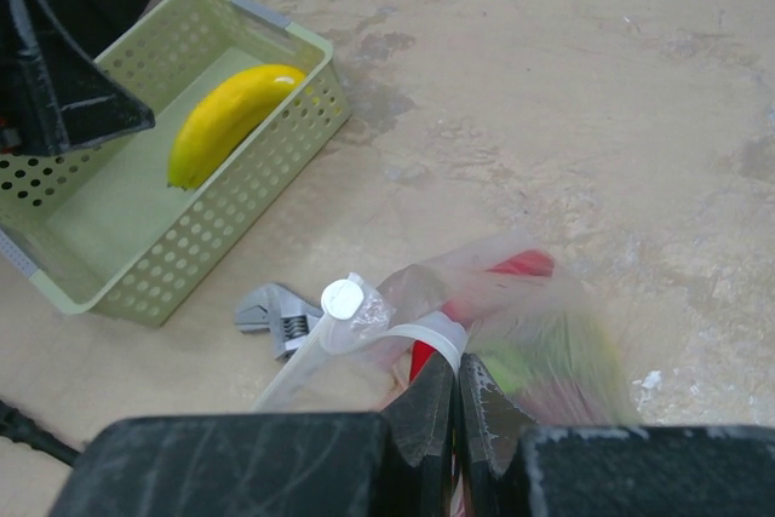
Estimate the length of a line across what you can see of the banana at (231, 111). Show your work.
Real size ≈ 14.3 cm
Edge pixels: (167, 178), (277, 64)
Size in the image = √((277 − 167)² + (178 − 64)²) = 158 px
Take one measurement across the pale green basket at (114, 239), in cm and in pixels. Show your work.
Real size ≈ 29.4 cm
Edge pixels: (30, 280), (290, 20)
Size in the image = √((290 − 30)² + (280 − 20)²) = 368 px
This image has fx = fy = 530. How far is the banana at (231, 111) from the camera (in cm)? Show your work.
Distance from the camera = focal length × real size / size in the image = 530 × 14.3 / 158 = 48.0 cm
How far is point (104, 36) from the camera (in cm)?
58.3
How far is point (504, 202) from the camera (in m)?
0.459
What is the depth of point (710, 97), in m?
0.474
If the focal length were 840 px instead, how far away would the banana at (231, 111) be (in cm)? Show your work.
Distance from the camera = focal length × real size / size in the image = 840 × 14.3 / 158 = 76.0 cm
